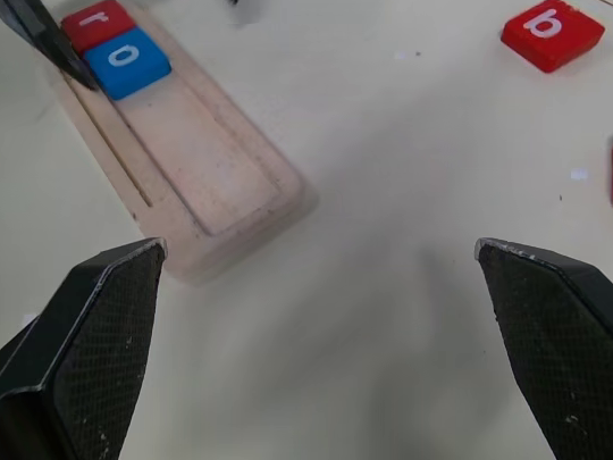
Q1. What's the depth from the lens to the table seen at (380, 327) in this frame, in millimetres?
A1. 137 mm

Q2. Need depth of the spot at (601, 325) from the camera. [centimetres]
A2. 6.7 cm

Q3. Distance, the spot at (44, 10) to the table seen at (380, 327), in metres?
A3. 0.198 m

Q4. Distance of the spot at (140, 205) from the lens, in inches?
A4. 6.7 in

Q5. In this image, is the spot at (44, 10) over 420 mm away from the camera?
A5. no

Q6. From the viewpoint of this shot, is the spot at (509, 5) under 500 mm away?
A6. yes

